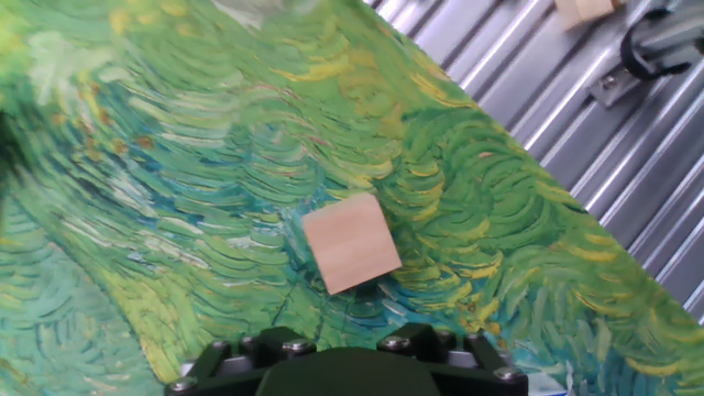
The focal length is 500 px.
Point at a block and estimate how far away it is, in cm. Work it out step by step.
Pixel: (348, 234)
Endpoints: (335, 202), (366, 280)
Span in pixels = √((366 - 335)² + (280 - 202)²) = 84 px
True span ≈ 6.4 cm
Distance from the camera = focal length · true span / span in pixels = 500 · 6.4 / 84 = 38.1 cm
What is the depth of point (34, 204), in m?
0.405
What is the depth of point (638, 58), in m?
0.412
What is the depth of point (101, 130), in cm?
41.0
